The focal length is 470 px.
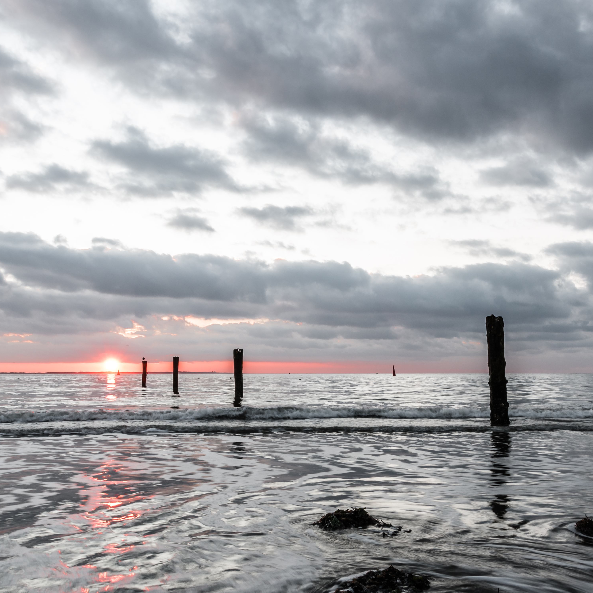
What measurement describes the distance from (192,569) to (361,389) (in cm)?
5163

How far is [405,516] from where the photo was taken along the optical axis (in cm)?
570

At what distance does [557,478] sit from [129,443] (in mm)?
10782

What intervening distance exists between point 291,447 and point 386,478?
4.55m

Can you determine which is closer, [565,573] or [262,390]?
[565,573]

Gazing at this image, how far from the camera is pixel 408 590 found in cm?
346

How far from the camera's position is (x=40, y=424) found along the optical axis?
60.2 ft

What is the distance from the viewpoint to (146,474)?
28.4 feet

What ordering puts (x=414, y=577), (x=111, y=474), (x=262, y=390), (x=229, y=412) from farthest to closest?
(x=262, y=390), (x=229, y=412), (x=111, y=474), (x=414, y=577)

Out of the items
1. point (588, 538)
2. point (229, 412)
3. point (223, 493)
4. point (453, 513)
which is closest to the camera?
point (588, 538)

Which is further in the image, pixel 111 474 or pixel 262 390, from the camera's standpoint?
pixel 262 390

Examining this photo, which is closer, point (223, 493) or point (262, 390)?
point (223, 493)

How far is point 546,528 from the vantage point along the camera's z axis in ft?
17.0

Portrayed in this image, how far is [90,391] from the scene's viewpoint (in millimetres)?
50558

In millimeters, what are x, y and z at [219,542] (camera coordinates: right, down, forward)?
(-780, 2548, 4823)

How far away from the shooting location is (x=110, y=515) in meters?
5.90

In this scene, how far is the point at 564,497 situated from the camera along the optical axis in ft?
21.9

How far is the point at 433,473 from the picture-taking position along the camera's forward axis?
338 inches

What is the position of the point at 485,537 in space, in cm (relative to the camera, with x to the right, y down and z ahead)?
(203, 259, 487)

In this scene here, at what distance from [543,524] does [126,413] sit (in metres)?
18.8

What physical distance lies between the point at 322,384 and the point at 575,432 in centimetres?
6417

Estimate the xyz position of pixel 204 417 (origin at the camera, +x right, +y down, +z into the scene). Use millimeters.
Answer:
(-3959, 5351, 20579)

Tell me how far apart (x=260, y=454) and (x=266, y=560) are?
22.9 ft
